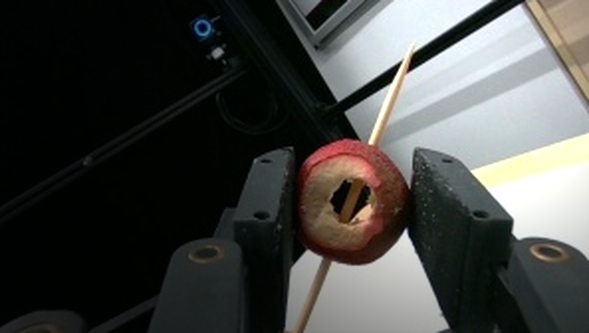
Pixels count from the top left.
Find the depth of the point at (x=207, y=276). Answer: Approx. 0.2 feet
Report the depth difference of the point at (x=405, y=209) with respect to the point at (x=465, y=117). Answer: Approx. -4.7 feet
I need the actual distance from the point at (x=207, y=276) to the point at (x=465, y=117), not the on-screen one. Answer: Approx. 5.3 feet
